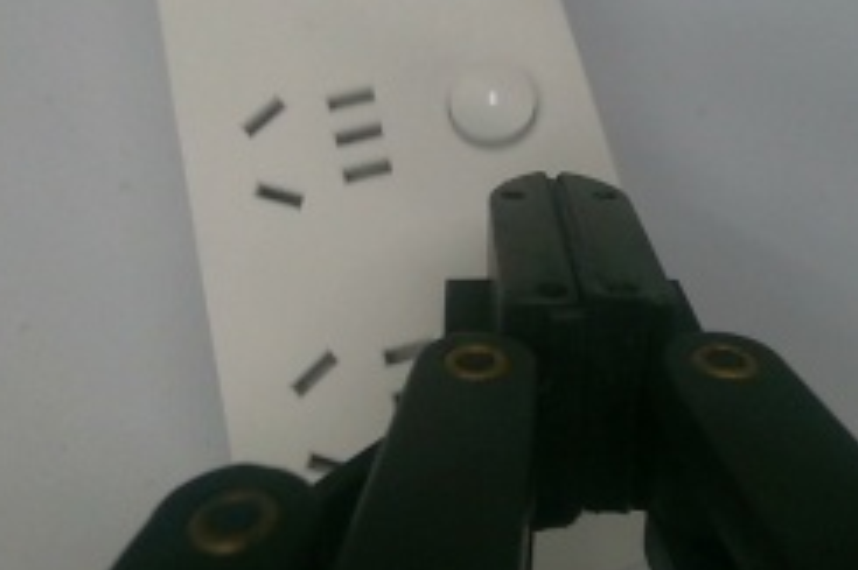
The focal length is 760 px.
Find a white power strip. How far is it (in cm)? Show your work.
Position in the image: (379, 85)
Opposite edges: (178, 129), (579, 64)
Apparent size = √((579 - 178)² + (129 - 64)²) = 406 px
Real size ≈ 6.5 cm
Depth = focal length · real size / apparent size = 760 · 6.5 / 406 = 12.2 cm
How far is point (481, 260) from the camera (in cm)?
11.4
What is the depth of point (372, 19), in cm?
12.6
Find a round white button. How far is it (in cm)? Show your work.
Position in the image: (492, 92)
Opposite edges: (450, 106), (537, 106)
Apparent size = 537 - 450 = 87 px
Real size ≈ 1.4 cm
Depth = focal length · real size / apparent size = 760 · 1.4 / 87 = 12.2 cm
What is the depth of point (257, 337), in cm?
11.1
